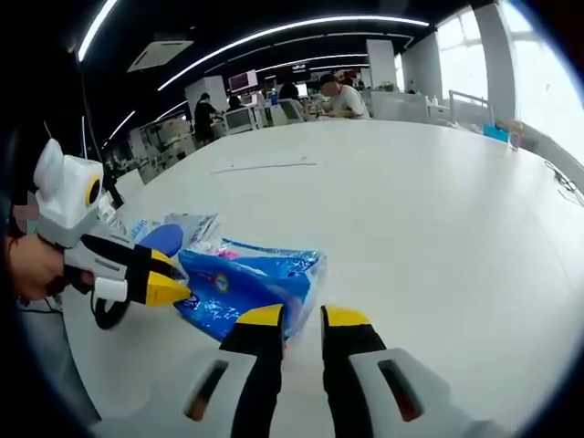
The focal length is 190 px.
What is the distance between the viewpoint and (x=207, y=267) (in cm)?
15.9

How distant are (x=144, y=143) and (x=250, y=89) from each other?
3.440 m

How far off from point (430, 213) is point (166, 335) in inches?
13.23

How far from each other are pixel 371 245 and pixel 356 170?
0.194m

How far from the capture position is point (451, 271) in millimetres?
141

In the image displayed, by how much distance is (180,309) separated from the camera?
0.482ft

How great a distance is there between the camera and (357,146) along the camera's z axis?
0.457 meters

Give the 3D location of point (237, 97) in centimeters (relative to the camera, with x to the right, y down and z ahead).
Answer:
(-108.1, -212.2, 264.9)

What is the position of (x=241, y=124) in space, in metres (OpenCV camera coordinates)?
(-0.943, -1.533, 2.655)

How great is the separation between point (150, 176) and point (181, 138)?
4.088 ft

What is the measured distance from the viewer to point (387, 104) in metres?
1.112

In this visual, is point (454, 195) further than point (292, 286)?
Yes

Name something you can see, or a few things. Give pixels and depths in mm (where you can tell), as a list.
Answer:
- blue flowered tissue pack [242,283]: 150 mm
- blue oval lid [162,240]: 241 mm
- thin strip [265,166]: 431 mm
- white table [420,210]: 221 mm
- clear Deeyeo wipes pack [187,228]

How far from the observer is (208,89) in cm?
415.8

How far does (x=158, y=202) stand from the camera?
0.413 m

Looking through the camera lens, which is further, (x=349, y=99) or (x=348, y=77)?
(x=348, y=77)

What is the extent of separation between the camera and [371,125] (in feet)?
2.202

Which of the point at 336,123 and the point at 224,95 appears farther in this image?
the point at 224,95
